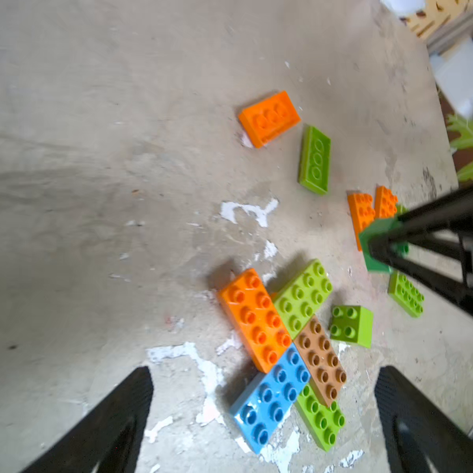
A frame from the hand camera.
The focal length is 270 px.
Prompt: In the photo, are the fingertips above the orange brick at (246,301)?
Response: no

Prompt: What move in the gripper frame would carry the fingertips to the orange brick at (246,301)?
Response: left by 1.5 centimeters, down by 3.6 centimeters and forward by 8.3 centimeters

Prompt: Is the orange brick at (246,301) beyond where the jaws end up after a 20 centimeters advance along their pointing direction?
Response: no

